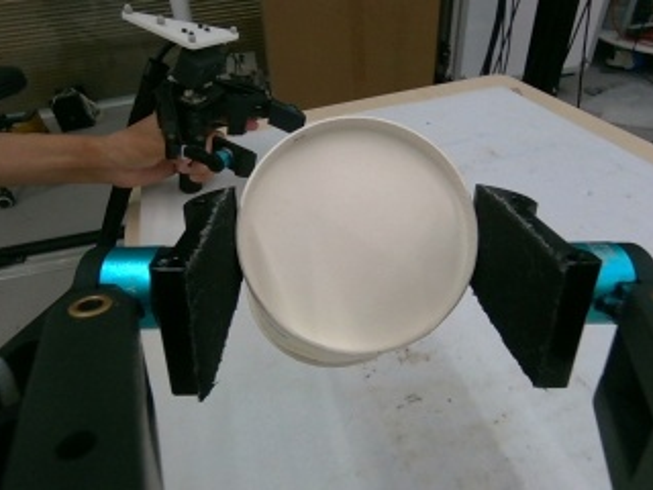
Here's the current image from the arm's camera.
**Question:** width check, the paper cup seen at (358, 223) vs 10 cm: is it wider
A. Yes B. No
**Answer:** B

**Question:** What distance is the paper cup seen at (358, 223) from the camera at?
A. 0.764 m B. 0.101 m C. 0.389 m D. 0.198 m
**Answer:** B

